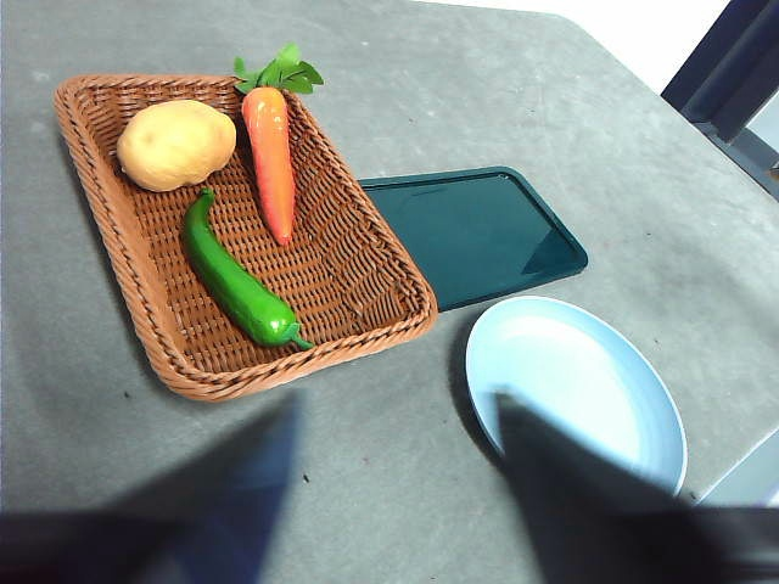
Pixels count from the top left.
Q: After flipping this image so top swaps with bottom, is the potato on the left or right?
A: Left
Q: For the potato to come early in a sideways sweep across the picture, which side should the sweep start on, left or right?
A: Left
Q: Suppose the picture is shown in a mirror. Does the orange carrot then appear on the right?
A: Yes
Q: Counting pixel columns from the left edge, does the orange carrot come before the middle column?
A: Yes
